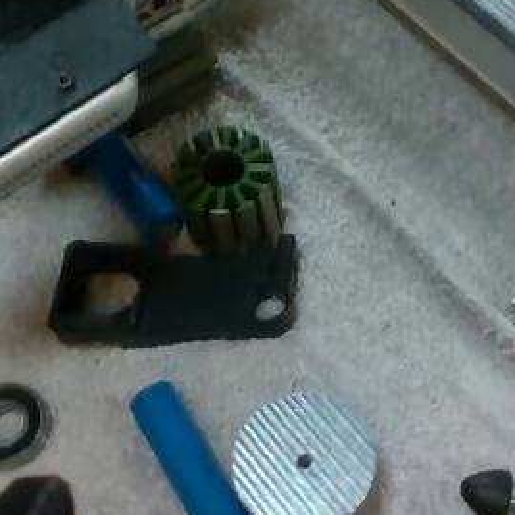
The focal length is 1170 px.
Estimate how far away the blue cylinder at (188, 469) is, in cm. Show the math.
True span: about 1.7 cm
Edges: (170, 479), (214, 455)
Span in pixels = sqrt((214 - 170)^2 + (479 - 455)^2) = 50 px
Distance from the camera = focal length * true span / span in pixels = 1170 * 1.7 / 50 = 39.8 cm
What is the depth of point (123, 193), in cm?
46.5
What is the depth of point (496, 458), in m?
0.417
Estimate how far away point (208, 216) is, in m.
0.437
